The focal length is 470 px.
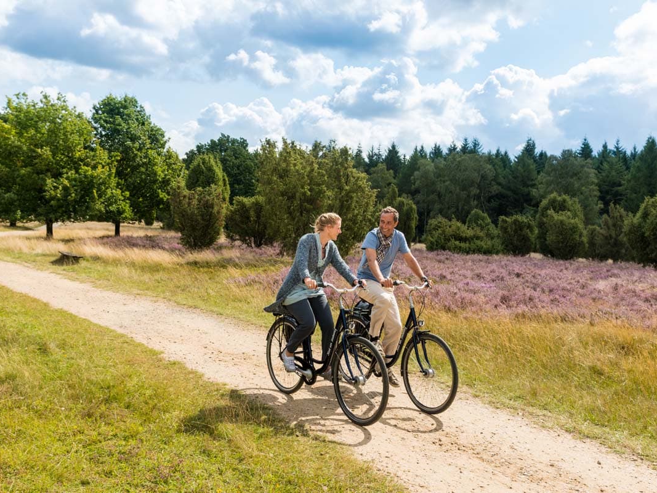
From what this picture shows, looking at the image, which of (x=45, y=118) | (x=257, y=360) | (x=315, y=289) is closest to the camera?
(x=315, y=289)

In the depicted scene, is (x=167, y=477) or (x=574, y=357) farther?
(x=574, y=357)

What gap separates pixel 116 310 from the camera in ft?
38.5

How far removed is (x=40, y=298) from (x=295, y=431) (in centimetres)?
1035

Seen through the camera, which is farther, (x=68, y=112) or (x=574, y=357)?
(x=68, y=112)

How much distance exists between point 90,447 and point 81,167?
29.5 metres

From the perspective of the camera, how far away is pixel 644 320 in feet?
36.2

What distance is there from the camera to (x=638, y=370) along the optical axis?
24.0ft

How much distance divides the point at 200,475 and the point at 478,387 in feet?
14.8

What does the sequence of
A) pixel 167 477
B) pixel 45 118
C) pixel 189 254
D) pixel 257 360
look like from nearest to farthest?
1. pixel 167 477
2. pixel 257 360
3. pixel 189 254
4. pixel 45 118

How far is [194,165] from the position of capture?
1694 inches

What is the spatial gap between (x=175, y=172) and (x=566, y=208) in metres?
30.2

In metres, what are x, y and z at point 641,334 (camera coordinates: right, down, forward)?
(6.13, 1.73, 9.28)

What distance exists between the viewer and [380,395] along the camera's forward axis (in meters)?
6.34

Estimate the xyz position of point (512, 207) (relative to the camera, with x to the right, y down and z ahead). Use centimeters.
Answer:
(2957, -619, 7619)

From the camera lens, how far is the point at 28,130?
31537 millimetres

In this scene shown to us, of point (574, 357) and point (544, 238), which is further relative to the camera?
point (544, 238)

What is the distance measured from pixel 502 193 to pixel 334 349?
77137mm

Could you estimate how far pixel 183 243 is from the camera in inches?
1044

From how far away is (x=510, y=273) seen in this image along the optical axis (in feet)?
66.5

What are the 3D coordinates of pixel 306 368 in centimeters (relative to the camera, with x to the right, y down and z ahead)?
(-27, 154, 600)

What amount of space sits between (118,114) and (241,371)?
32.6 m

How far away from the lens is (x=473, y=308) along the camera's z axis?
39.4 ft
